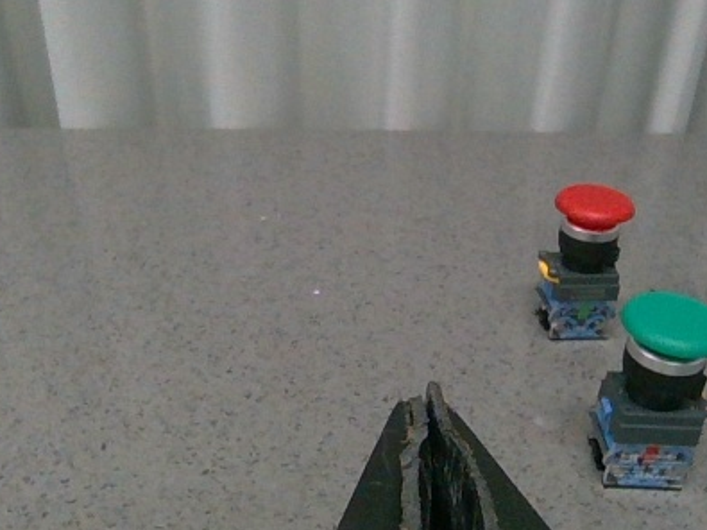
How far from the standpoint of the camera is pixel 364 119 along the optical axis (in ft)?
2.18

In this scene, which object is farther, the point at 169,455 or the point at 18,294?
the point at 18,294

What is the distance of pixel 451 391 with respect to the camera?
1.117ft

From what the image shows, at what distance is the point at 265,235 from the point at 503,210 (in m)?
0.17

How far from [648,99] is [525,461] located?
1.592 feet

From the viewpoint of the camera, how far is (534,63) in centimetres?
64.3

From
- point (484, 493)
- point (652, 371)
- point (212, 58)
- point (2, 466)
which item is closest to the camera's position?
point (484, 493)

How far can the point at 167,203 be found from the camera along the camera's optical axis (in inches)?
20.29

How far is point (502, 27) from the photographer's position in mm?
635

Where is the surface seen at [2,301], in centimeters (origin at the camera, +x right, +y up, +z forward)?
(-19.8, -2.1, 40.0)

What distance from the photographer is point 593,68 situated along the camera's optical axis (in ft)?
2.13

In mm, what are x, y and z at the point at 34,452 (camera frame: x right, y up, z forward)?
(-134, -79, 298)

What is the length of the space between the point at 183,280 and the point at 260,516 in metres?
0.19

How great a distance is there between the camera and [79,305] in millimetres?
397

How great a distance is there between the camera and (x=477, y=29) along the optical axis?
0.64 meters

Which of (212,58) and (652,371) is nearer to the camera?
(652,371)

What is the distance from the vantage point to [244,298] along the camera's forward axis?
1.339 feet

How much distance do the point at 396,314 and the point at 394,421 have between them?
1.005ft

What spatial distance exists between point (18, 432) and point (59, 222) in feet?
0.70

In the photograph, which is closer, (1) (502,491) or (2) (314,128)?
(1) (502,491)

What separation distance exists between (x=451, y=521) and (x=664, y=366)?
0.693ft

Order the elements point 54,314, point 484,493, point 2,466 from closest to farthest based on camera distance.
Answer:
point 484,493, point 2,466, point 54,314

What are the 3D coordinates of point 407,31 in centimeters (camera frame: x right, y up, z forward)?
(4.6, 20.2, 61.9)
